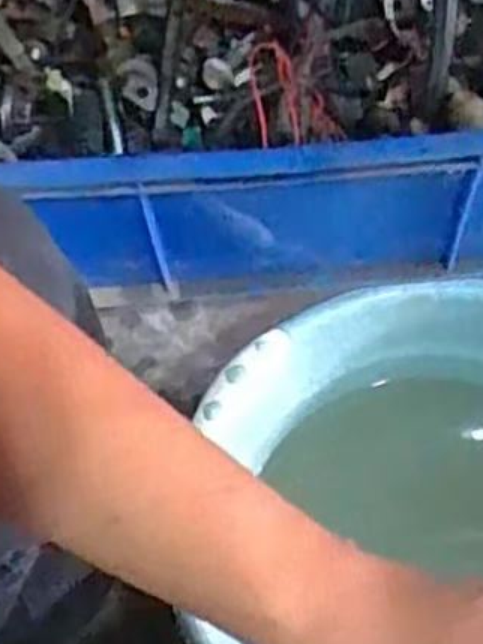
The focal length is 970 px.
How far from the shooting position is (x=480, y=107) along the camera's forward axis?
0.600 m

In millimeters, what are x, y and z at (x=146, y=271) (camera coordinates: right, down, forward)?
(-66, -34, 691)

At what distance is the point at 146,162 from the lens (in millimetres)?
572

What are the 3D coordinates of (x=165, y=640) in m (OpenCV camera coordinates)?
(-0.061, 0.256, 0.760)

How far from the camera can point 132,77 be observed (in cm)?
74.7

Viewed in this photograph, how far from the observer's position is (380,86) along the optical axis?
0.650 meters

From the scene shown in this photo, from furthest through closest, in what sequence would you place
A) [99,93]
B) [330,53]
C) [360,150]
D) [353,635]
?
1. [99,93]
2. [330,53]
3. [360,150]
4. [353,635]

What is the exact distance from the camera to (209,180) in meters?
0.584

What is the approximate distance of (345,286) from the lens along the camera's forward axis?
2.368 feet

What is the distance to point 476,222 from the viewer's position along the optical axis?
2.177 ft

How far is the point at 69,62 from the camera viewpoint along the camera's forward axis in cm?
75.8

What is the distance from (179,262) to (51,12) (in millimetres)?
259

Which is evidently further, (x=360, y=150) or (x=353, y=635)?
(x=360, y=150)

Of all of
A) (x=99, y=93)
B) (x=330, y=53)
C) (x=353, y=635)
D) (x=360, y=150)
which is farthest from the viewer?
(x=99, y=93)

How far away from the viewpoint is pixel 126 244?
2.152 feet

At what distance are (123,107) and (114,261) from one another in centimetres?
13.1

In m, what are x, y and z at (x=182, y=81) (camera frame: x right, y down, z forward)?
(-0.043, -0.180, 0.759)

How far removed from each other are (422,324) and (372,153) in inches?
8.28

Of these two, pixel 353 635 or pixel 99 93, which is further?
pixel 99 93

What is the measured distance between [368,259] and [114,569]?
43.5cm

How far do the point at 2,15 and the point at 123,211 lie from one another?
0.860 ft

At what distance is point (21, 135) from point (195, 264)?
0.144 m
